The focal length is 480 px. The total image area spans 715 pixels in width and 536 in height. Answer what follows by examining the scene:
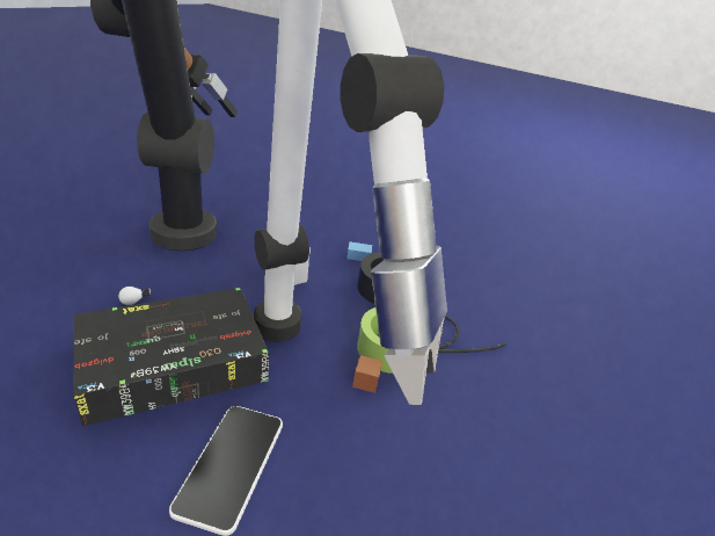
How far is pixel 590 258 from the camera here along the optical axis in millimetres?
1134

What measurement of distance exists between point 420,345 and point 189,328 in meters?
0.419

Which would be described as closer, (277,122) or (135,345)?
(277,122)

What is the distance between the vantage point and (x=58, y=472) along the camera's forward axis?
0.541 m

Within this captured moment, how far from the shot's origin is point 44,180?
1.105 m

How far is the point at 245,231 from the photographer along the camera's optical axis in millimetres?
1031

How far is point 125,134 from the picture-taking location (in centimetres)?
140.4

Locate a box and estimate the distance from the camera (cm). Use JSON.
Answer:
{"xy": [165, 354], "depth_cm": 63.3}

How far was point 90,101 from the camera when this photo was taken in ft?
5.259

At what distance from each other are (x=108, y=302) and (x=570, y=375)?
30.00 inches

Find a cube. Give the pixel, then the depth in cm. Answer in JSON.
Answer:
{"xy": [367, 374], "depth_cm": 68.4}

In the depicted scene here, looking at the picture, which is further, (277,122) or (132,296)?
(132,296)

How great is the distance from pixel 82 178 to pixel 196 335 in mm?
705

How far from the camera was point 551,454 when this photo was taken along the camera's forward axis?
0.652 meters

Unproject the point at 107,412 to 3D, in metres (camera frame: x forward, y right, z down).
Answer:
(0.597, -0.310, 0.178)

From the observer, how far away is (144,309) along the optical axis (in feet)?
2.300

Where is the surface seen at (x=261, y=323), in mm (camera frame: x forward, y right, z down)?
(746, -149, 85)

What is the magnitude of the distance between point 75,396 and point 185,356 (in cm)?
13.0

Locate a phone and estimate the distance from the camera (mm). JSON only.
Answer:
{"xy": [226, 471], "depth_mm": 560}

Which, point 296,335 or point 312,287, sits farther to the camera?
point 312,287
